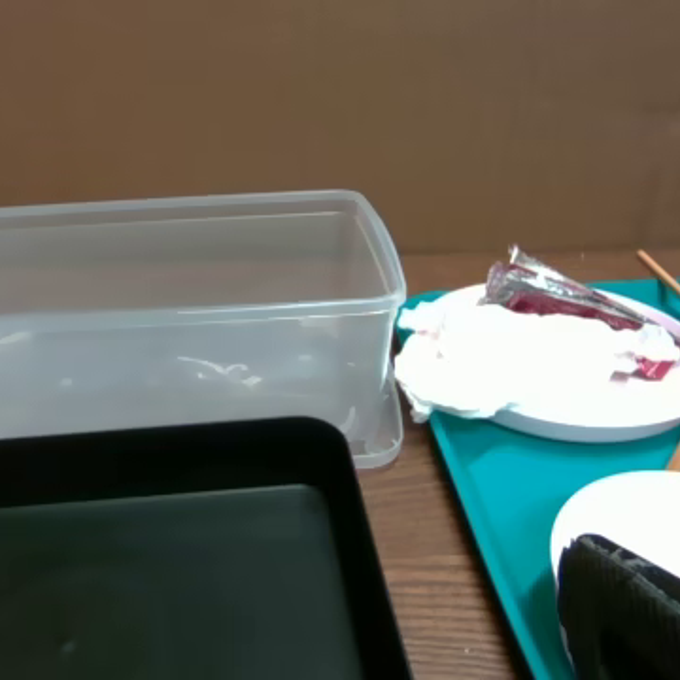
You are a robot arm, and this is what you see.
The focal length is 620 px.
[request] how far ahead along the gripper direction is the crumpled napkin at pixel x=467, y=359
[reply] Around 254mm
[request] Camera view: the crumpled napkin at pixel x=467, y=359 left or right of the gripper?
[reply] Right
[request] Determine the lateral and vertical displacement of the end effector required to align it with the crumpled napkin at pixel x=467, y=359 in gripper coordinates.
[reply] Right by 118mm / down by 98mm
